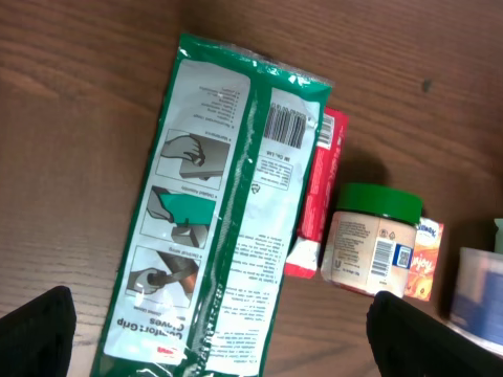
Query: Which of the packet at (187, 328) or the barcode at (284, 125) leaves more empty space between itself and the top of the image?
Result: The packet
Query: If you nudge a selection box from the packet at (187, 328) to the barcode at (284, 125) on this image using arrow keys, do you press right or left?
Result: Right
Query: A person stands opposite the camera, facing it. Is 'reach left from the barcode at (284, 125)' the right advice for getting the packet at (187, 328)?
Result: No
